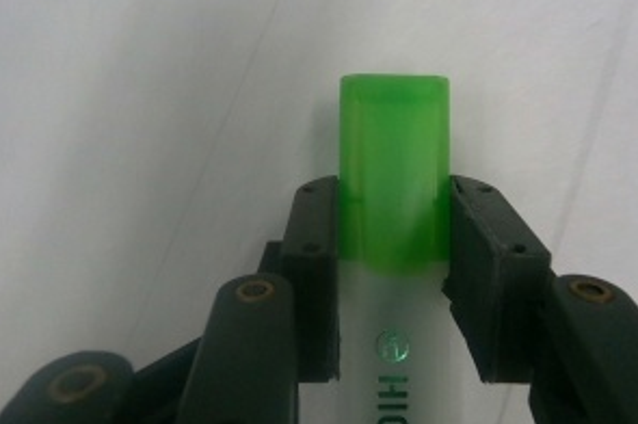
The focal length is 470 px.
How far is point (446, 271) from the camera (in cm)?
9.1
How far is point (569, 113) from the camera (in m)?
0.128
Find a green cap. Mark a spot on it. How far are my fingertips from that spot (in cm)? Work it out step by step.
Where the fingertips would meet: at (388, 217), depth: about 11.2 cm
Green cap: at (392, 104), depth: about 8.9 cm
Forward = object depth - fingertip depth = 8.9 - 11.2 = -2.3 cm
Right of the fingertips: about -0.1 cm
Down from the fingertips: about -2.3 cm
Straight-line distance = sqrt(forward^2 + right^2 + down^2) = sqrt((-2.3)^2 + (-0.1)^2 + (-2.3)^2) = 3.3 cm
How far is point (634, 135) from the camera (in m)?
0.128
